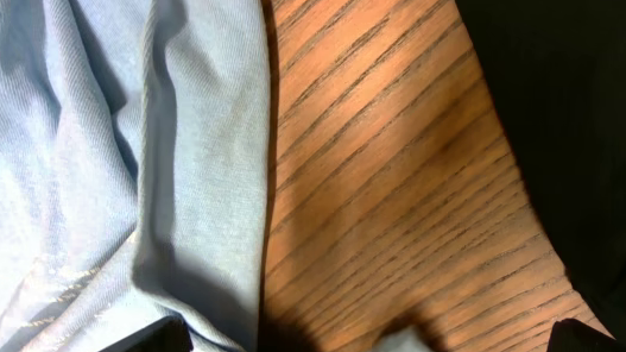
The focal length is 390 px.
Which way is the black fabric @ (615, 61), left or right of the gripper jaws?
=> Right
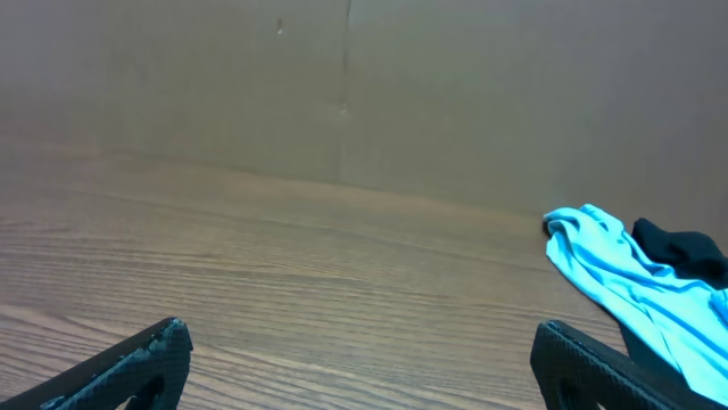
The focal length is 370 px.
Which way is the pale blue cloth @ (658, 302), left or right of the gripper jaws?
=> Right
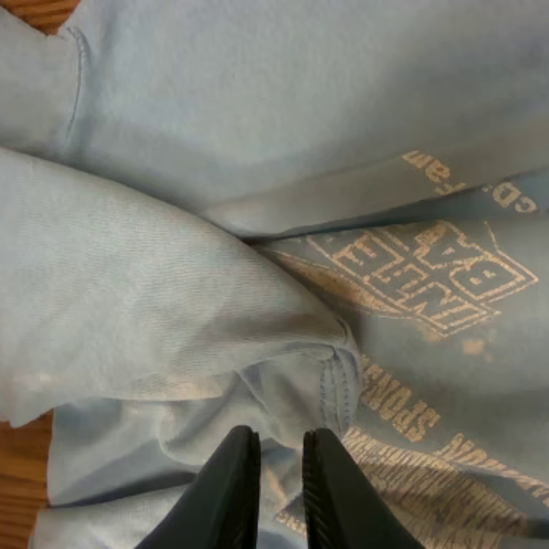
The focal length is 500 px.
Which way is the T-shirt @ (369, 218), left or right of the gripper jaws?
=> Right
